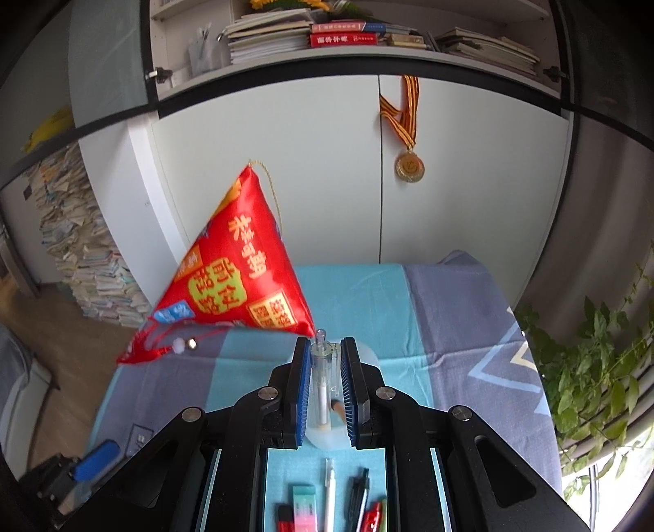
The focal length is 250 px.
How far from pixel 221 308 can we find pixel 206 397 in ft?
0.357

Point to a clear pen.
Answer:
(321, 360)

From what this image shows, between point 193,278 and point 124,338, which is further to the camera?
point 124,338

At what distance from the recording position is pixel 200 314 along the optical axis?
0.264 metres

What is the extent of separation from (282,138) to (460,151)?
0.380m

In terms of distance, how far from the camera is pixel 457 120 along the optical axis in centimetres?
39.2

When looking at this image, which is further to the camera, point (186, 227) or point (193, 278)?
point (186, 227)

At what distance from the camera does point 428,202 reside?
52.6 centimetres

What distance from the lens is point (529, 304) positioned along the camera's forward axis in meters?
0.690

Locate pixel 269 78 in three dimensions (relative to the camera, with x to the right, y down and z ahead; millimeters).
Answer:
(-111, -402, 378)

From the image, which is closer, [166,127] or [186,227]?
[166,127]

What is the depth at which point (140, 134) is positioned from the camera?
0.399 m

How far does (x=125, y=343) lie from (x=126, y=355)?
1002 millimetres

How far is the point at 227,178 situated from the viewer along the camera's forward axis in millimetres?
516

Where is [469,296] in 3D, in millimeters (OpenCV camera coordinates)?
(214, 25, 329)

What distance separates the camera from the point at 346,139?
452 mm

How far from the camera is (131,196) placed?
47.2 cm

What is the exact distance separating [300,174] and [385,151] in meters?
0.188

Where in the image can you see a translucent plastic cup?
(327, 440)
